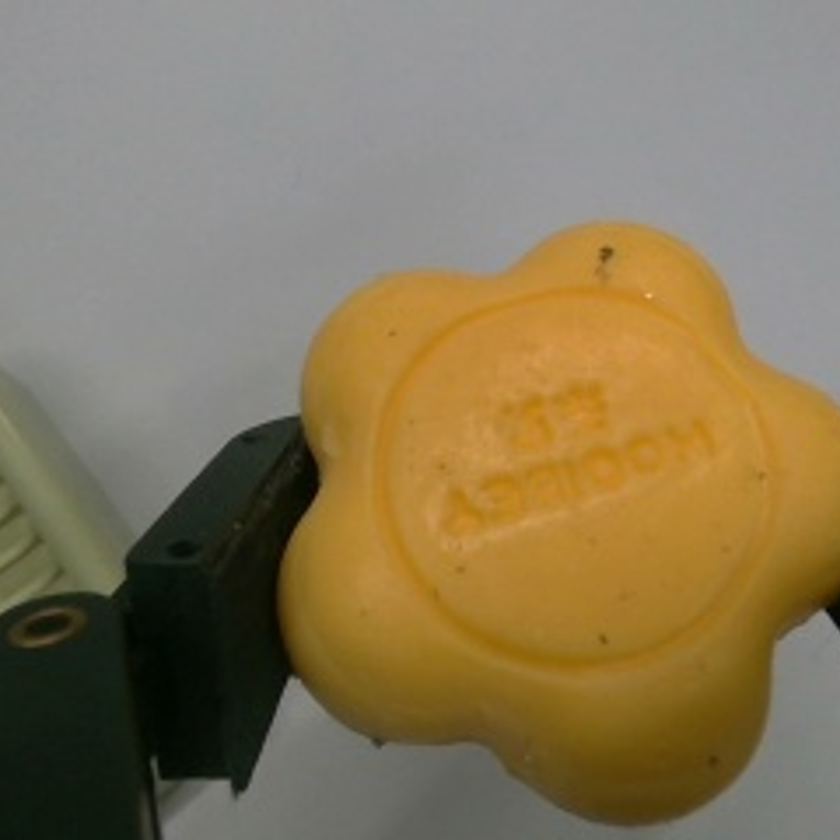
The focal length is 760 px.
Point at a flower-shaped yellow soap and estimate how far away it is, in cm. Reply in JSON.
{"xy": [593, 512], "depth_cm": 6.7}
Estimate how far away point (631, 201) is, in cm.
22.7
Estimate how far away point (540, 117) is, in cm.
24.2
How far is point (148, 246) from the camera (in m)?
0.215
